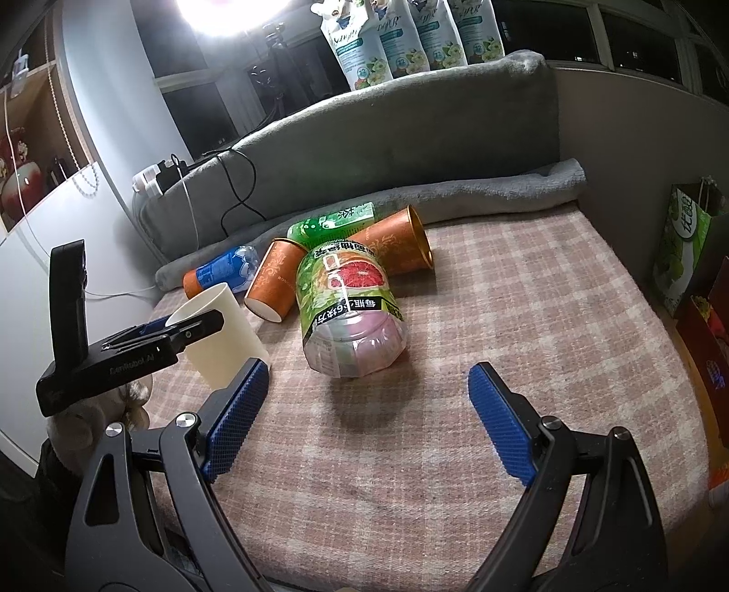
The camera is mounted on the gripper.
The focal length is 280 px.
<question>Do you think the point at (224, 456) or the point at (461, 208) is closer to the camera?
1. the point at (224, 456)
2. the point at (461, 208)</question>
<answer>1.</answer>
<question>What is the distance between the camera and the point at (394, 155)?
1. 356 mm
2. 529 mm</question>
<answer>1.</answer>
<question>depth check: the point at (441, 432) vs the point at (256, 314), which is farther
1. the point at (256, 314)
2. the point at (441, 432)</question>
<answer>1.</answer>
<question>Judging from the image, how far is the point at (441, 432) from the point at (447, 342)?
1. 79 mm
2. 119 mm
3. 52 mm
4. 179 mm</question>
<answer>1.</answer>
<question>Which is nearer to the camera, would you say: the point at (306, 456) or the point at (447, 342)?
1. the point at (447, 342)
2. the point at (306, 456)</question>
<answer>2.</answer>
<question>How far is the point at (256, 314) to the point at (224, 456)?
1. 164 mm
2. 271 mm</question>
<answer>2.</answer>
